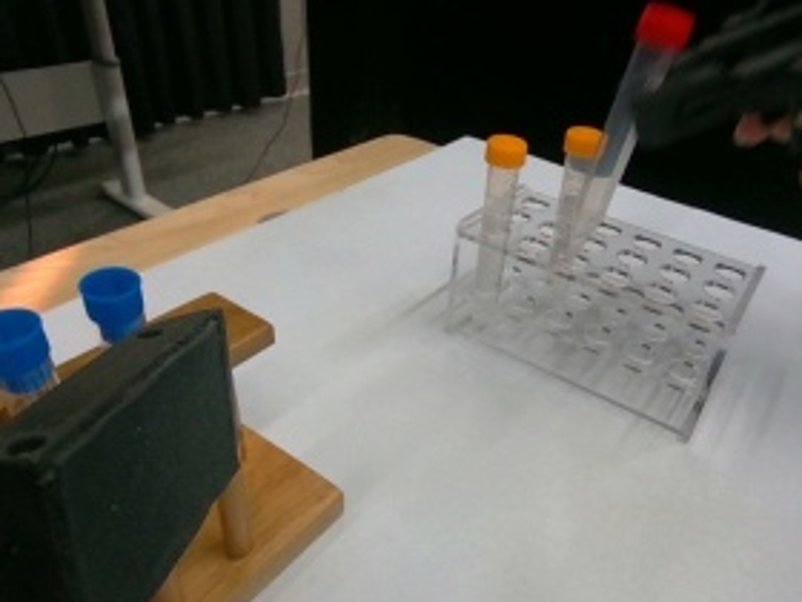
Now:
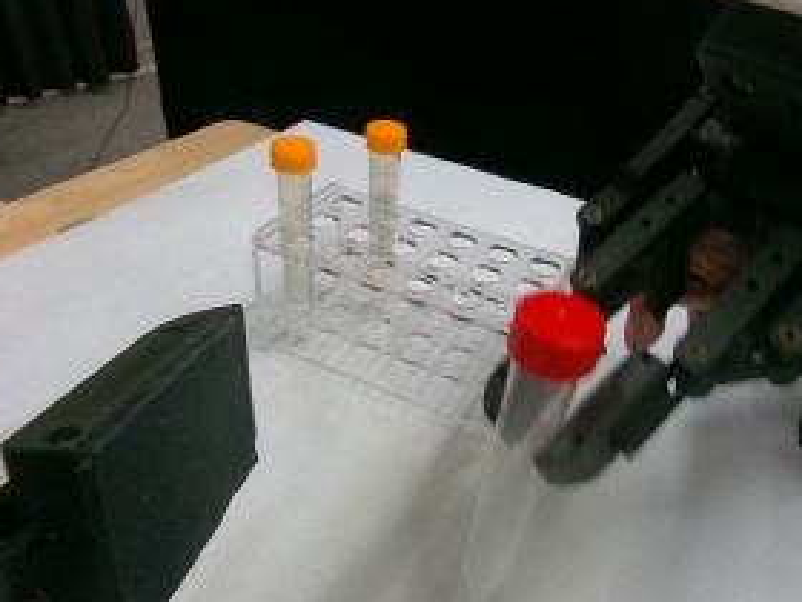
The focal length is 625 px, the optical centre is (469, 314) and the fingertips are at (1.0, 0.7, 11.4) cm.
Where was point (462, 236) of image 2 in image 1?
[646, 240]
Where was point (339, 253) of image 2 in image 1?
[535, 246]
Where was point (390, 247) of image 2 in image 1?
[580, 245]
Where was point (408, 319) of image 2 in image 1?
[594, 311]
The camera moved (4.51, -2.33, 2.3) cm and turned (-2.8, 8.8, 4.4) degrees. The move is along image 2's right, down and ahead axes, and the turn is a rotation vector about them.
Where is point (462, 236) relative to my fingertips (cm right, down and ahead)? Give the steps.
Match in image 1: (646, 240)
Lens distortion: small
Corrected for the turn = (646, 240) rotated by (2.8, -8.8, -4.4) degrees = (540, 202)
Parallax in x = 540 - 462 = 78 px
Pixels from centre = 540 - 469 = 71 px
Depth = (focal length * move right - pixels from centre * move ahead) / parallax = (625 * 4.51 - 71 * 2.3) / 78 = (2818.75 - 163.3) / 78 = 2655.45 / 78 = 34.0 cm
Right of the camera = (x - centre x) * depth / focal length = (462 - 469) * 34.0 / 625 = -0.4 cm
Down from the camera = (y - centre y) * depth / focal length = (236 - 314) * 34.0 / 625 = -4.2 cm
Offset = (right, down, depth) - fingertips = (-0.4, -4.2, 34.0) - (1.0, 0.7, 11.4) = (-1.4, -4.9, 22.6) cm
Would closing now pinch that exact spot? no
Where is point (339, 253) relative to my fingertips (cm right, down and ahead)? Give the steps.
Match in image 1: (535, 246)
Lens distortion: small
Corrected for the turn = (535, 246) rotated by (2.8, -8.8, -4.4) degrees = (432, 214)
Parallax in x = 432 - 339 = 93 px
Pixels from centre = 432 - 469 = -37 px
Depth = (focal length * move right - pixels from centre * move ahead) / parallax = (625 * 4.51 - (-37) * 2.3) / 93 = (2818.75 - (-85.1)) / 93 = 2903.85 / 93 = 31.2 cm
Right of the camera = (x - centre x) * depth / focal length = (339 - 469) * 31.2 / 625 = -6.5 cm
Down from the camera = (y - centre y) * depth / focal length = (253 - 314) * 31.2 / 625 = -3.0 cm
Offset = (right, down, depth) - fingertips = (-6.5, -3.0, 31.2) - (1.0, 0.7, 11.4) = (-7.5, -3.7, 19.8) cm
Would closing now pinch that exact spot? no
